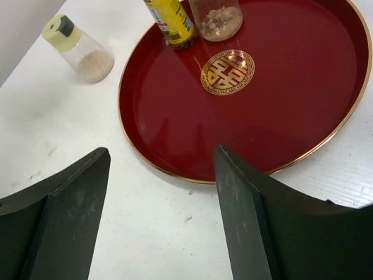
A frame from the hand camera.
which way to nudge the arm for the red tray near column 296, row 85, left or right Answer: Right
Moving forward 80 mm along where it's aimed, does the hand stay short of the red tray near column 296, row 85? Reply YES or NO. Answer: YES
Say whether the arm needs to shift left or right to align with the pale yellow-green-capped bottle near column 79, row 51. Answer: Left
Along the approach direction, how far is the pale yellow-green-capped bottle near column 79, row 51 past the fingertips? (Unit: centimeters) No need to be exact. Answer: ~26 cm
